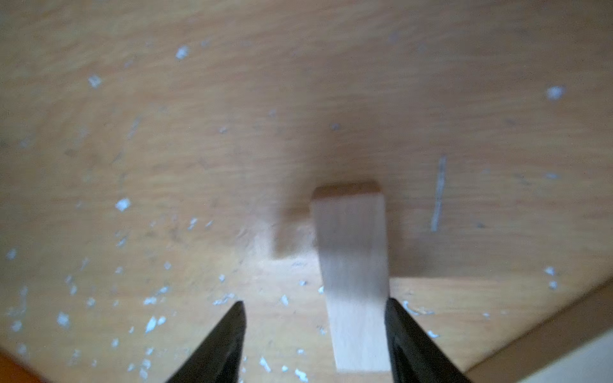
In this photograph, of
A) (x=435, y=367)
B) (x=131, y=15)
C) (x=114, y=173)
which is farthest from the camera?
(x=114, y=173)

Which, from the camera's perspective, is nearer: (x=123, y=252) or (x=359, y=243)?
(x=359, y=243)

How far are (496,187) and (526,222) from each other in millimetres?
21

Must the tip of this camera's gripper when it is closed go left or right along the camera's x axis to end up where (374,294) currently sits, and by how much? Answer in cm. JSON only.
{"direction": "right", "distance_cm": 2.8}

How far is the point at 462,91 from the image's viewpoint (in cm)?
7.9

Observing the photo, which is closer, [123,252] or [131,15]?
[131,15]

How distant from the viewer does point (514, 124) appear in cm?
8.0

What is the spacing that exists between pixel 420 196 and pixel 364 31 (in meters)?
0.065

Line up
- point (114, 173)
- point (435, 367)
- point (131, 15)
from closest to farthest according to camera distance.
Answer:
point (435, 367) → point (131, 15) → point (114, 173)

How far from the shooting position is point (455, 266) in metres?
0.100

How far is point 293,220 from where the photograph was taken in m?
0.105

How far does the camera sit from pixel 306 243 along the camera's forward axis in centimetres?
10.7

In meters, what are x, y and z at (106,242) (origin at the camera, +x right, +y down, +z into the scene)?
(-0.120, 0.029, 0.126)

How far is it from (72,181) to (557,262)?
240mm

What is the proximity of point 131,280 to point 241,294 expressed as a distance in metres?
0.072

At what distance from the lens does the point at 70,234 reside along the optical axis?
0.421 ft

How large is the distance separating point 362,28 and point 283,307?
13.0 centimetres

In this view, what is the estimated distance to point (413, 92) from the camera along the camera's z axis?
0.081 metres

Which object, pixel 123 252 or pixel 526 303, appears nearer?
pixel 526 303

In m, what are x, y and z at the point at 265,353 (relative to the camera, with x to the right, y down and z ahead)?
(-0.028, 0.097, 0.135)

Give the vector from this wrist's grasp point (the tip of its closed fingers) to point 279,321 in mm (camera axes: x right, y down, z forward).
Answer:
(-18, 21, 30)

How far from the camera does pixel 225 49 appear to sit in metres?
0.086

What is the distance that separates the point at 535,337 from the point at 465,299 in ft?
0.124

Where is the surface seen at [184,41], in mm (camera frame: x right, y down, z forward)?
(-51, -57, 87)

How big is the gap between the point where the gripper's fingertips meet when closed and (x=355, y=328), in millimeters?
24

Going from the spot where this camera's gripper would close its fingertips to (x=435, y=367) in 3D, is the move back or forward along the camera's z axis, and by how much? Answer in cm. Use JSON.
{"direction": "back", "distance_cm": 3.4}

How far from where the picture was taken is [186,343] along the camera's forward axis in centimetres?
14.3
